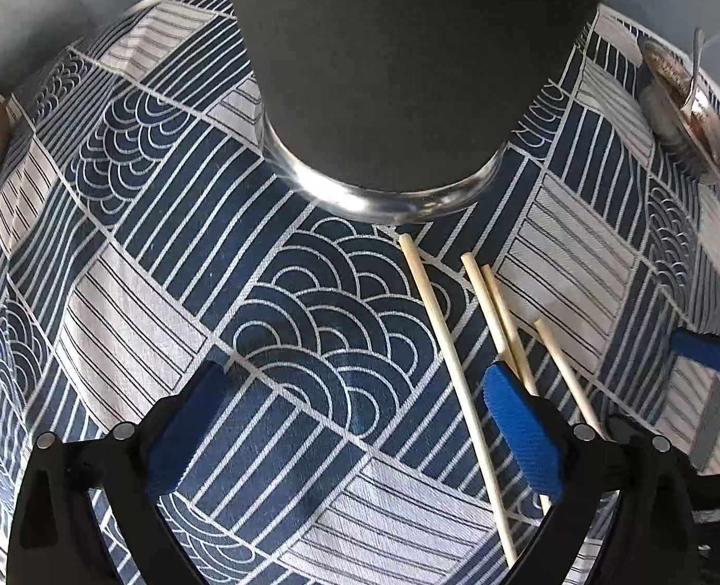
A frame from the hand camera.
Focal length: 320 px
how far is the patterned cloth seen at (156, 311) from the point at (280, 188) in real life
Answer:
70mm
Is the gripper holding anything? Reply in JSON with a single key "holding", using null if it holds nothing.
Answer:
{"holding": null}
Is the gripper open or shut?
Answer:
The gripper is open, with a wide gap between its fingers.
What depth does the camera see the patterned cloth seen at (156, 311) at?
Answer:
109mm
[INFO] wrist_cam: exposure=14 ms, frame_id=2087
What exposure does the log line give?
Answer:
The log line gives an exposure of 14 ms.
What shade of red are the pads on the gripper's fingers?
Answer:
They're blue, not red.
